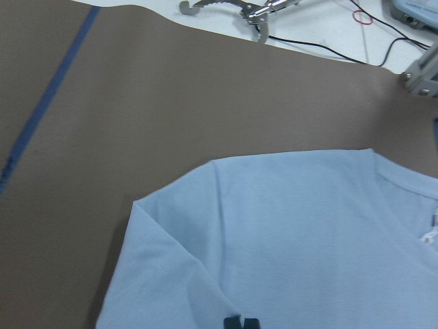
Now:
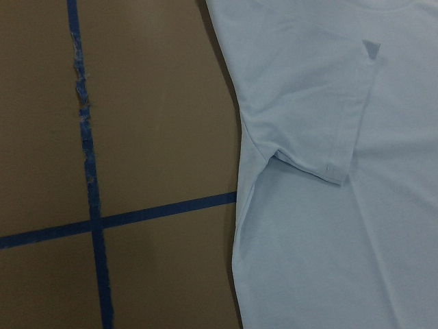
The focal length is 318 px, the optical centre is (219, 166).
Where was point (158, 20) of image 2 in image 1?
[127, 170]
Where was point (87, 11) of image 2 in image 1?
[46, 133]
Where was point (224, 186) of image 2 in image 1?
out of view
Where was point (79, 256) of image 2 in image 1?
out of view
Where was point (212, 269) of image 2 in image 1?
out of view
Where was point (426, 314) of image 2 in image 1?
out of view
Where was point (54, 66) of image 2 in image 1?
out of view
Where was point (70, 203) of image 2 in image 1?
out of view
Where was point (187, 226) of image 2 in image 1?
out of view
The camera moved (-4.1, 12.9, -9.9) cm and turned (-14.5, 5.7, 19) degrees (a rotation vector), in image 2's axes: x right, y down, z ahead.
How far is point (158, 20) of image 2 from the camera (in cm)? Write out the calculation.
Match in image 1: (127, 170)
Lens distortion: small
With the camera's turn undone = (127, 170) rotated by (14.5, -5.7, -19) degrees = (83, 126)
Shift in y = 126 − 20 = 106 px
Pixels from centre = 126 − 166 = -40 px
Depth = (focal length × move down − pixels from centre × move ahead) / shift = (318 × 12.9 − (-40) × (-9.9)) / 106 = (4102.2 − 396) / 106 = 3706.2 / 106 = 35.0 cm
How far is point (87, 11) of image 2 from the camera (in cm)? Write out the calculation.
Match in image 1: (46, 133)
Lens distortion: small
With the camera's turn undone = (46, 133) rotated by (14.5, -5.7, -19) degrees = (-20, 116)
Shift in x = -20 − 87 = -107 px
Pixels from centre = -20 − 219 = -239 px
Depth = (focal length × move right − pixels from centre × move ahead) / shift = (318 × (-4.1) − (-239) × (-9.9)) / (-107) = (-1303.8 − 2366.1) / (-107) = -3669.9 / (-107) = 34.3 cm
